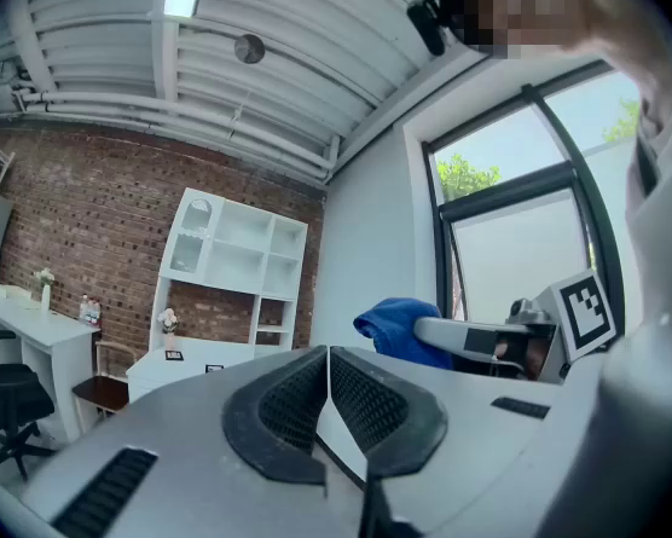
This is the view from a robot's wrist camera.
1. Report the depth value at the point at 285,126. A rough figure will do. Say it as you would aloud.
One hundred forty-nine centimetres
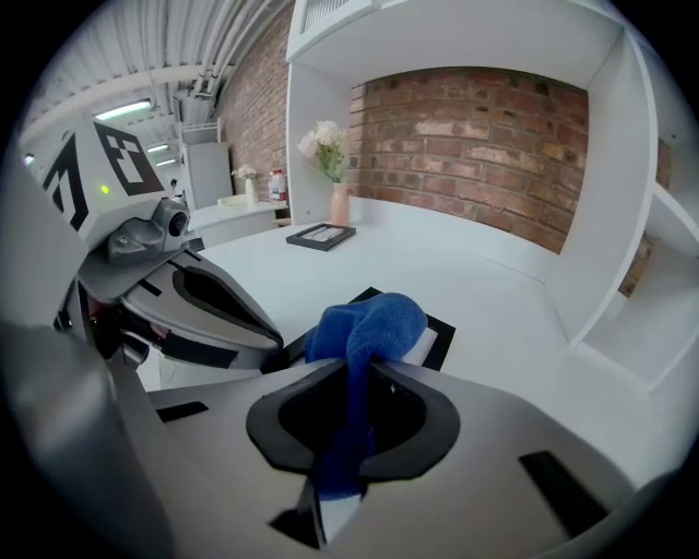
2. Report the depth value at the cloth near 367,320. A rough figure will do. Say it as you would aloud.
Eleven centimetres
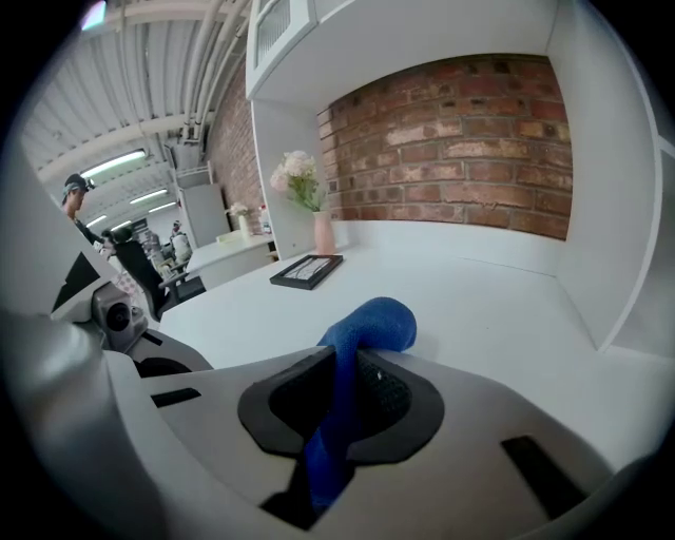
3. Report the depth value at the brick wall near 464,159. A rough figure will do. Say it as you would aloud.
Thirty centimetres
